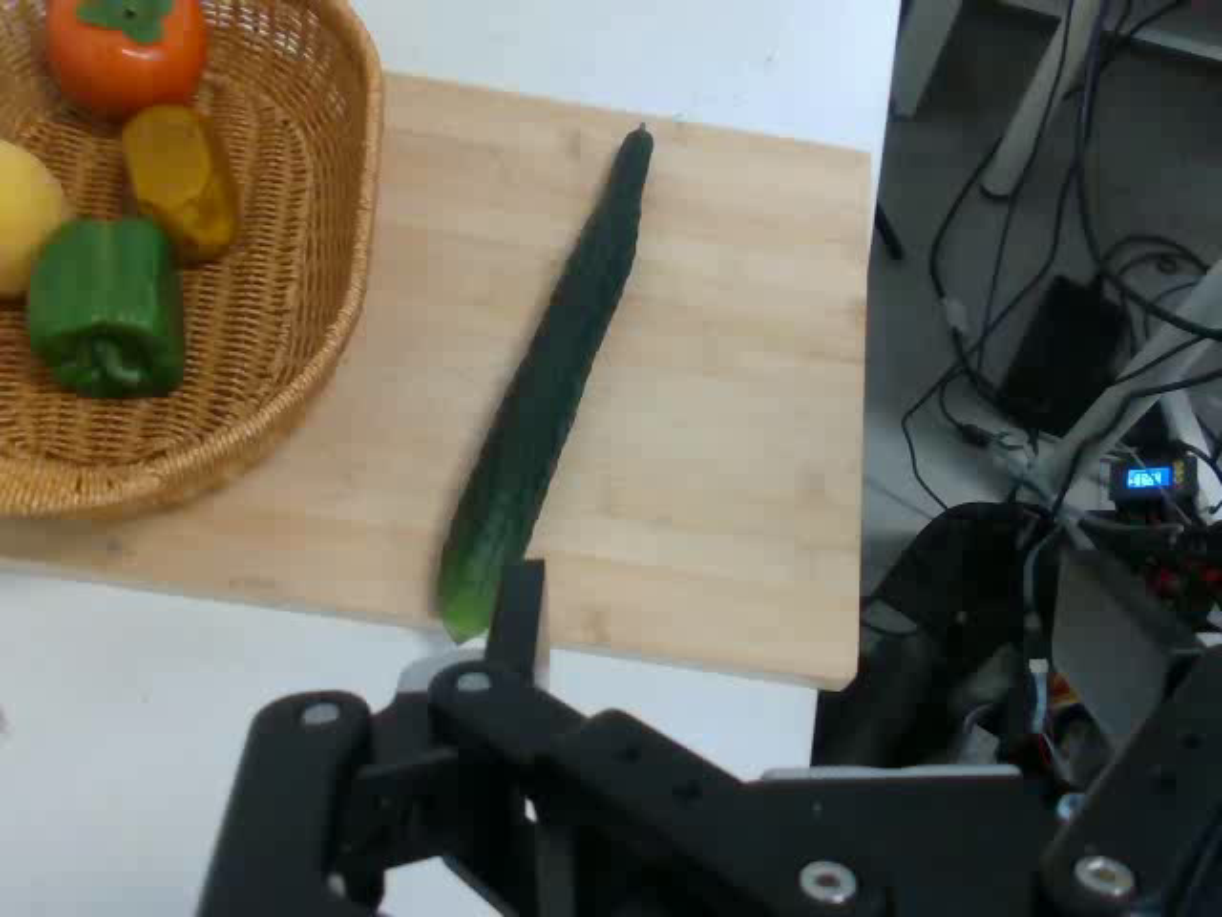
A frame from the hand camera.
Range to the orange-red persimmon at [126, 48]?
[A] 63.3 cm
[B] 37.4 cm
A
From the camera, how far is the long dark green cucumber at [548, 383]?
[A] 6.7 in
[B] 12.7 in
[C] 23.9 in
C
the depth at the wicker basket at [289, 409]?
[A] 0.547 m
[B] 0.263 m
A
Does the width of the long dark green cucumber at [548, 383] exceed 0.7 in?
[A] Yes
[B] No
A
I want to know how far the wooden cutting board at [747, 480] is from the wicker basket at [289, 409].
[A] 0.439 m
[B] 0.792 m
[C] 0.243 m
C
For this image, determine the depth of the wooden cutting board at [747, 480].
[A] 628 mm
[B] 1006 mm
A
